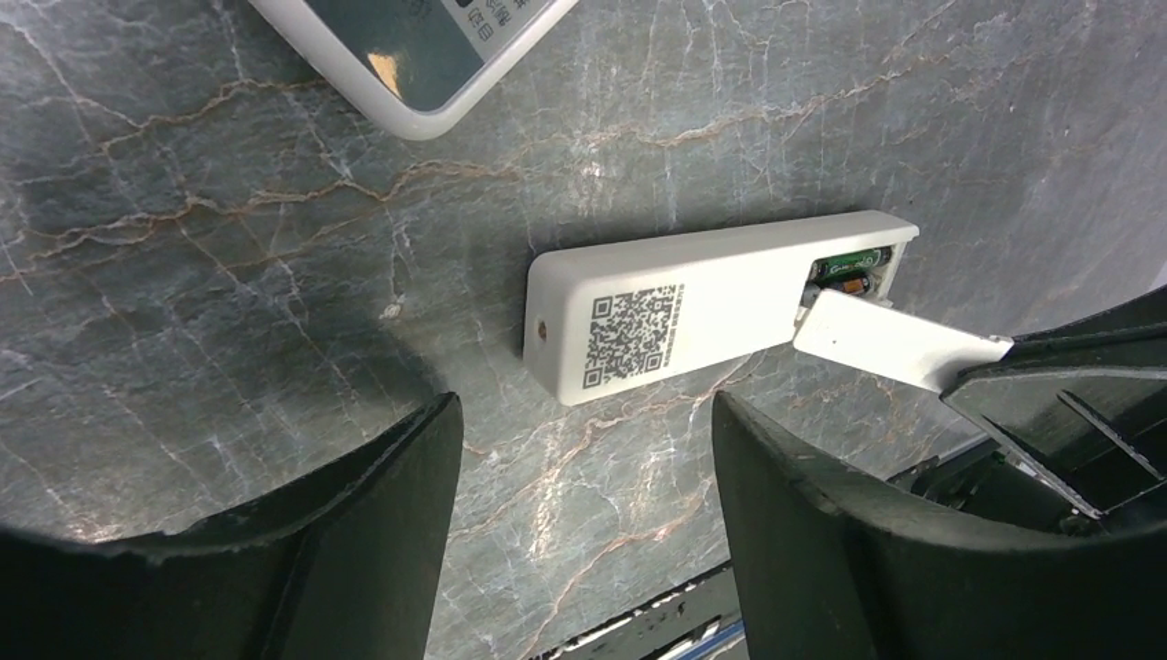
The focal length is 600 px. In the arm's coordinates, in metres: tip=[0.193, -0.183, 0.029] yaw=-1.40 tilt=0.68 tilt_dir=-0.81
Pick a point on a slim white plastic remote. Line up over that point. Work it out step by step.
Slim white plastic remote: pixel (650, 308)
Spot straight below the gripper: (581, 402)
Gap right in the image ≈ 0.020 m
Gap up in the image ≈ 0.021 m
Image right, in the arm's axes = (cos(yaw), sin(yaw)) = (cos(-1.40), sin(-1.40)) = (0.170, -0.985)
Image up, in the arm's axes = (-sin(yaw), cos(yaw)) = (0.985, 0.170)
Move = gap right · image right + gap up · image up = 0.020 · (0.170, -0.985) + 0.021 · (0.985, 0.170) = (0.024, -0.016) m
Target = tip + move = (0.193, -0.183) + (0.024, -0.016) = (0.217, -0.199) m
Length of the move = √(0.024² + (-0.016)²) = 0.029 m
Already lined up (within 0.02 m)? 0.029 ≥ 0.02, so no
